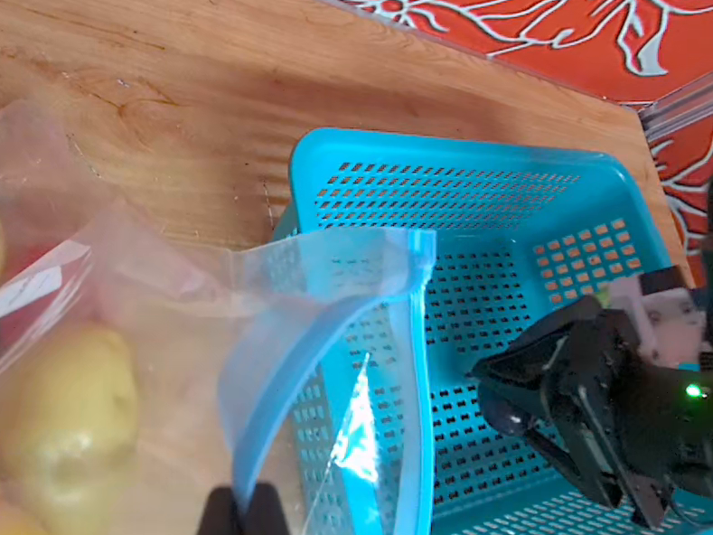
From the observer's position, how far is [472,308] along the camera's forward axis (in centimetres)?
55.4

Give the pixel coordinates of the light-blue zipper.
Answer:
(423, 399)

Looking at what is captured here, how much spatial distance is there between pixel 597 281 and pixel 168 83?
0.40m

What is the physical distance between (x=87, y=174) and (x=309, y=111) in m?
0.21

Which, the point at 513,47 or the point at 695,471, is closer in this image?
the point at 695,471

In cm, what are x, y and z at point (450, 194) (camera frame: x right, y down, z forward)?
(6.7, -5.5, 48.4)

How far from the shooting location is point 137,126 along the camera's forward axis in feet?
1.31

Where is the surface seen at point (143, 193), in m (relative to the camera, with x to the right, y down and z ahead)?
(-0.145, -0.047, 0.391)

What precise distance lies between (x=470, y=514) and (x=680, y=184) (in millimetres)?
599

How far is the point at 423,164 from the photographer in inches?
16.65

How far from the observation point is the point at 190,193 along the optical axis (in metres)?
0.41

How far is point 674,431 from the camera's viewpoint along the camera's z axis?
1.182 ft

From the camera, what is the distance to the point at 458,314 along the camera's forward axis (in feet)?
1.78

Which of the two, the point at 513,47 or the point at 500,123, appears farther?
the point at 513,47

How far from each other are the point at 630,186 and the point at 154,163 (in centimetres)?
39.5

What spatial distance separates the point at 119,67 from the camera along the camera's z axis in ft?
1.32

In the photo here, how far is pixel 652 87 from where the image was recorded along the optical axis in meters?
0.85

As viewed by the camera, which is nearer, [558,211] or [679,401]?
[679,401]
